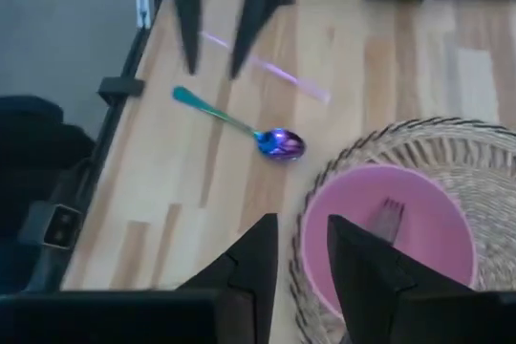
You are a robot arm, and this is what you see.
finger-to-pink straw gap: 0.346 metres
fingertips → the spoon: 0.268 metres
